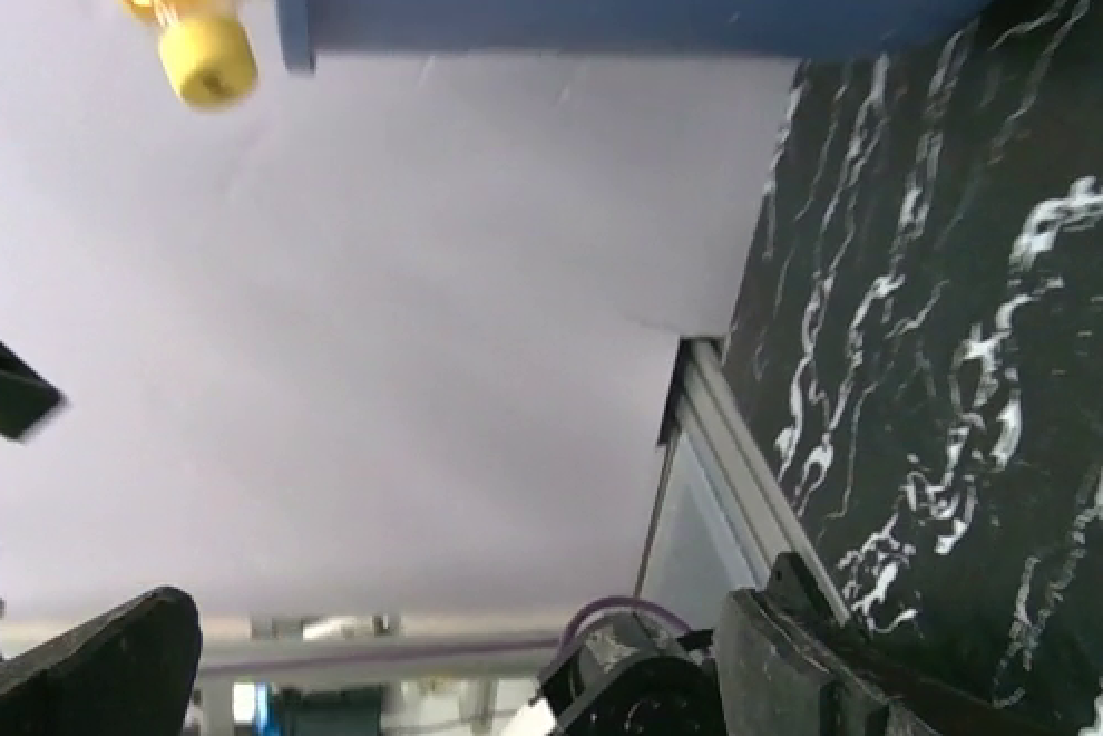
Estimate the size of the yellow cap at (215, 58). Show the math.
Real size ~ 3.0 cm
Edges: (167, 73), (250, 48)
Size in pixels = sqrt((250 - 167)**2 + (73 - 48)**2) = 87 px
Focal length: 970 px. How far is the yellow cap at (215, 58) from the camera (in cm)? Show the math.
Distance = focal length * real size / size in pixels = 970 * 3.0 / 87 = 33.4 cm
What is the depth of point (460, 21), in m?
0.329
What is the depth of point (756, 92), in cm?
60.9
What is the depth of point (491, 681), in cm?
86.1
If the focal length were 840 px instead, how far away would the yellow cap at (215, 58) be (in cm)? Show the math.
Distance = focal length * real size / size in pixels = 840 * 3.0 / 87 = 29.0 cm
